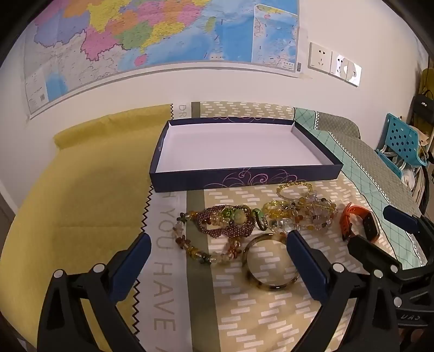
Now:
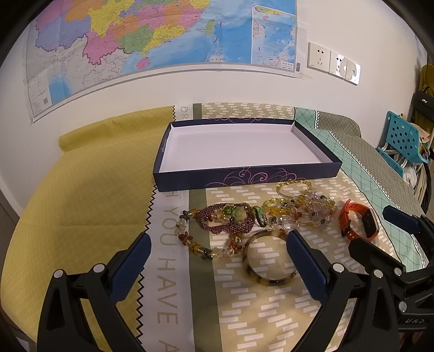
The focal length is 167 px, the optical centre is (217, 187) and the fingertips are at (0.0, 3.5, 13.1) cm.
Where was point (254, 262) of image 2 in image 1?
[254, 268]
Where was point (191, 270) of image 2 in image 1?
[189, 275]
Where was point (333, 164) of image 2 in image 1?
[333, 166]
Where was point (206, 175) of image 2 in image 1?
[205, 176]
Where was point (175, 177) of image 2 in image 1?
[173, 177]
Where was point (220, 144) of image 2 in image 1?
[218, 144]
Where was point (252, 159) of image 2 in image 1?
[252, 160]
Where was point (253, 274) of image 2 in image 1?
[253, 280]
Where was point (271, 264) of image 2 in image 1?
[272, 269]
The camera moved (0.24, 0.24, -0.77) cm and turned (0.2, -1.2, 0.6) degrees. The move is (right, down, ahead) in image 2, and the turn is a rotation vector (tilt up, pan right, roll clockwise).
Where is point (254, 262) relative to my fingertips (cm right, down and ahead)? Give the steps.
Same point in image 1: (254, 268)
Lens distortion: too large to triangulate
Estimated depth ≈ 15.0 cm
Right of the camera ≈ 3.7 cm
Down from the camera ≈ 7.5 cm
Offset = (right, down, depth) − fingertips = (3.7, 7.5, 15.0) − (0.0, 3.5, 13.1) = (3.7, 4.0, 1.9) cm
Between the fingers? no
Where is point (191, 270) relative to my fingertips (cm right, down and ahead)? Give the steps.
Same point in image 1: (189, 275)
Lens distortion: too large to triangulate
Estimated depth ≈ 14.4 cm
Right of the camera ≈ -2.5 cm
Down from the camera ≈ 8.0 cm
Offset = (right, down, depth) − fingertips = (-2.5, 8.0, 14.4) − (0.0, 3.5, 13.1) = (-2.5, 4.5, 1.3) cm
Between the fingers? no
